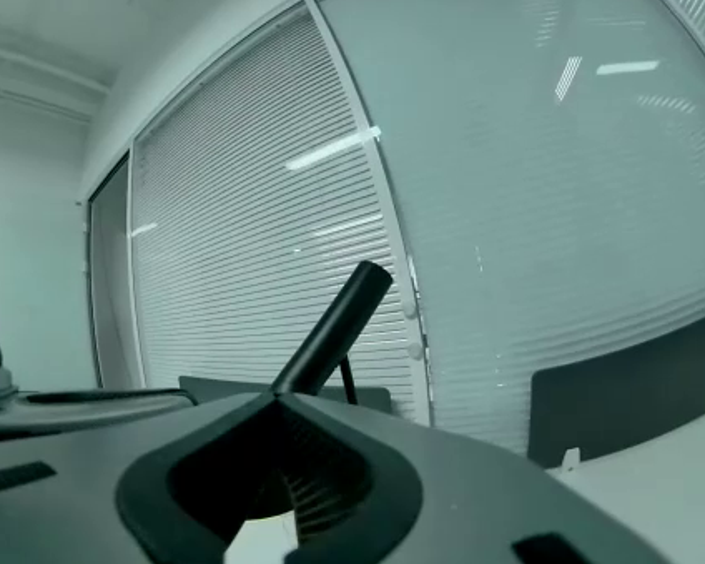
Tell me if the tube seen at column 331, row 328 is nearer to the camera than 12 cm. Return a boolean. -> false
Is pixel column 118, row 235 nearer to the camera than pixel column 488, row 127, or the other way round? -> pixel column 488, row 127
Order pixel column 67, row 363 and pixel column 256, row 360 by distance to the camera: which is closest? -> pixel column 256, row 360
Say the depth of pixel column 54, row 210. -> 103.3 cm
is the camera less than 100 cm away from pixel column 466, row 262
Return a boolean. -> true
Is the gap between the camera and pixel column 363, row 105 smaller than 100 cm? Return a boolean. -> true
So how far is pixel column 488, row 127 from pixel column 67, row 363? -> 258.6 cm
